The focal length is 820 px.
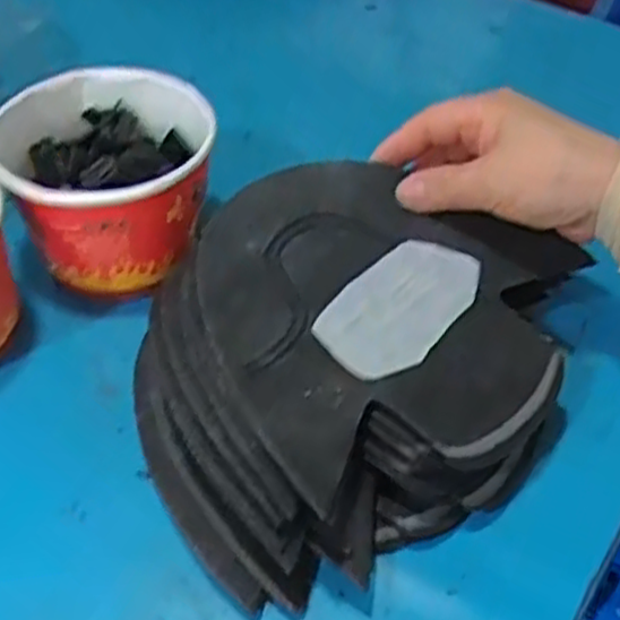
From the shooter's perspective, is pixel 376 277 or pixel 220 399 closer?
pixel 220 399

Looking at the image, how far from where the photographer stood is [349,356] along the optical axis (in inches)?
15.11

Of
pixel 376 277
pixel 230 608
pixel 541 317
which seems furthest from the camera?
pixel 541 317

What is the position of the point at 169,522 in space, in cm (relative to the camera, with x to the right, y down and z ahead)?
(-6.6, 9.9, 38.5)

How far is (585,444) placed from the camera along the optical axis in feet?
1.389

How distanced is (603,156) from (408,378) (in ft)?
0.445

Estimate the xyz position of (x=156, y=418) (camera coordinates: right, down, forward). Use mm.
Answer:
(-76, 54, 414)

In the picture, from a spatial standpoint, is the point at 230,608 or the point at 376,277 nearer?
the point at 230,608

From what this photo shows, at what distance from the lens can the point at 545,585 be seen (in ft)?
1.213

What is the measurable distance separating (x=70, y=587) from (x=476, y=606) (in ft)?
0.594

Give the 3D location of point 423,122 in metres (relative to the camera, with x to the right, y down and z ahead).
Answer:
(0.059, -0.097, 0.431)

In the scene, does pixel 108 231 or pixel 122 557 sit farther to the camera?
pixel 108 231

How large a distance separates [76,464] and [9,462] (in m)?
0.033

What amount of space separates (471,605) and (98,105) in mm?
351

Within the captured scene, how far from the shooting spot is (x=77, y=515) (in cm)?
39.1

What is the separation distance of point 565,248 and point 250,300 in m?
0.167

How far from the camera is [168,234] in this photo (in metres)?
0.465

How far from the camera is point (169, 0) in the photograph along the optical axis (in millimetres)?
718

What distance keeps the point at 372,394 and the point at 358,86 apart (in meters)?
0.342

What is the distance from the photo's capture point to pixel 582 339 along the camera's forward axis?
469 mm

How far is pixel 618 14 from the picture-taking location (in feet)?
3.888

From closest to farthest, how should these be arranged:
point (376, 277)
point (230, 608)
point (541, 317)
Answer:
point (230, 608) → point (376, 277) → point (541, 317)

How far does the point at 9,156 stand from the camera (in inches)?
19.13
